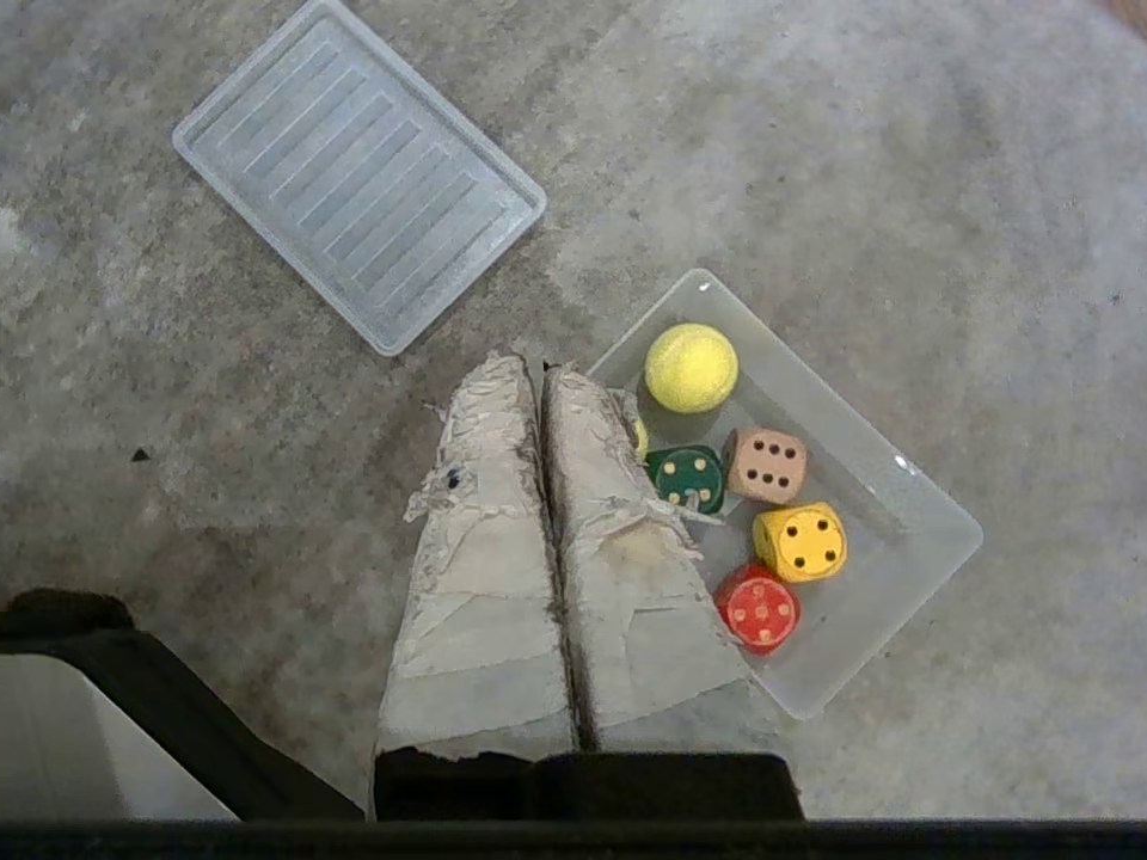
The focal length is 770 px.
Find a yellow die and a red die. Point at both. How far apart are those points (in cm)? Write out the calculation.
Yellow die: pixel (797, 533), depth ≈ 52.4 cm
Red die: pixel (755, 601), depth ≈ 52.2 cm
Offset across the image ≈ 5.5 cm
Depth offset = 52.4 − 52.2 = 0.2 cm
Distance = √(offset across the image² + depth offset²) = √(5.5² + 0.2²) = 5.5 cm
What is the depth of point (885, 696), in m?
0.56
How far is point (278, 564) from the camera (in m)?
0.60
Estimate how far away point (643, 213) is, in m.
0.61
